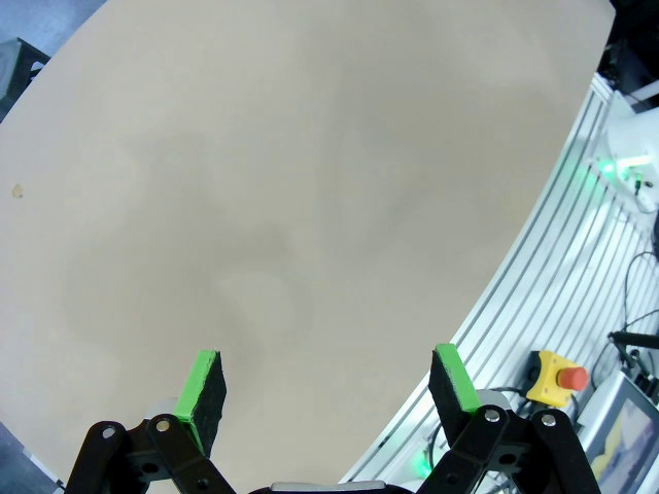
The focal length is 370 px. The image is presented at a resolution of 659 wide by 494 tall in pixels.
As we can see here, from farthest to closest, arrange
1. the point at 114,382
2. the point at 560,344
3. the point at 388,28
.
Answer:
the point at 560,344
the point at 388,28
the point at 114,382

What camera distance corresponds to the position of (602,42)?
45.4cm

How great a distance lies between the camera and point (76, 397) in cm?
32.3

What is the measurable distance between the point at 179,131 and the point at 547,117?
1.487 feet

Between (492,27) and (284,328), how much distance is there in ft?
1.552

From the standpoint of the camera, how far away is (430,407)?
0.512 meters

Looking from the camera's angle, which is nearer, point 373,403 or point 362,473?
point 373,403

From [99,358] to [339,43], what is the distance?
1.426 feet

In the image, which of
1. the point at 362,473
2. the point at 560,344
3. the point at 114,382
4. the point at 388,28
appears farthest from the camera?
the point at 560,344

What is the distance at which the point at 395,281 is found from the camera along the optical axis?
376 millimetres

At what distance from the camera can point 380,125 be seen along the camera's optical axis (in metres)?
0.383

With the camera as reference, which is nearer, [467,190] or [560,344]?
[467,190]

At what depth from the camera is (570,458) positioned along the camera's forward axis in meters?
0.072

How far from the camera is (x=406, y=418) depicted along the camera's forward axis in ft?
1.665

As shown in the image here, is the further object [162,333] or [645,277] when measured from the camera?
[645,277]

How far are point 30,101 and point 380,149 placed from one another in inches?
17.15

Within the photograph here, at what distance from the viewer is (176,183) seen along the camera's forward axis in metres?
0.351

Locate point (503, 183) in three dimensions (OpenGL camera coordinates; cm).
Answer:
(20.3, 8.1, -40.0)

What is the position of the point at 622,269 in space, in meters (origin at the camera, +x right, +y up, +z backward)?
(0.587, -0.032, -0.584)

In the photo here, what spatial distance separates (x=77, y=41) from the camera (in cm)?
34.1

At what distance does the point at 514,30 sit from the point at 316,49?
295mm

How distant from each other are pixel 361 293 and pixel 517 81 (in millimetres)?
345

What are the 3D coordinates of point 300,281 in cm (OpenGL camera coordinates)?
(-2.8, -2.8, -36.3)
